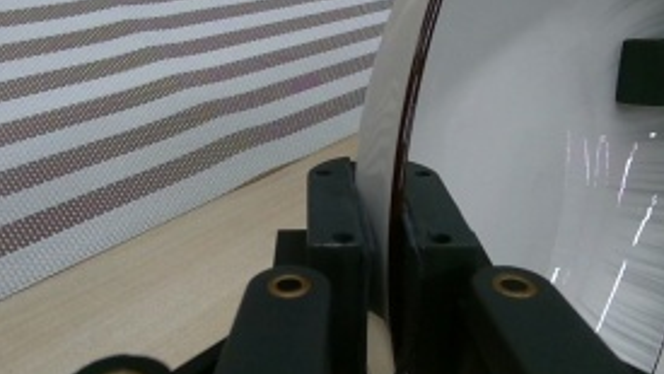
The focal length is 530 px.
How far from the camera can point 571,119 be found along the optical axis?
7.39 inches

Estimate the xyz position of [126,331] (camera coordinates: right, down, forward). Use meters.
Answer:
(-0.069, 0.049, 0.178)

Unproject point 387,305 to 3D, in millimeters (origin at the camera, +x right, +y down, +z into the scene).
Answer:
(9, 19, 85)

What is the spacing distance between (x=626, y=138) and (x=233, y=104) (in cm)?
17.7

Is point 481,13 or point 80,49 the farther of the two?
point 80,49

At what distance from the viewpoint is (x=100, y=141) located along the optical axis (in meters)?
0.221

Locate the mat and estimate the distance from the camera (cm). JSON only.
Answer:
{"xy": [56, 61], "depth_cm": 24.0}

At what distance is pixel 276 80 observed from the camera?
0.291m

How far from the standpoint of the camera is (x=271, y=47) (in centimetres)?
30.9

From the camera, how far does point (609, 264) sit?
0.202 m

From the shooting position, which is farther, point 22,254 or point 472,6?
point 22,254

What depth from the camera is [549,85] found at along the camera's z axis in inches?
6.93

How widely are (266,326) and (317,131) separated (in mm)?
219

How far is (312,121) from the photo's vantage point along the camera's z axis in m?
0.280

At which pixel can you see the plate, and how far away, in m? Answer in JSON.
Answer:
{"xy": [542, 107], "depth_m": 0.178}

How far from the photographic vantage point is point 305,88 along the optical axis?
0.974 ft

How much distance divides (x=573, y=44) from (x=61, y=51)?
0.727 ft

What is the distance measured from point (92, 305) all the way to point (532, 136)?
0.161m

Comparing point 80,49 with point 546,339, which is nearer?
point 546,339
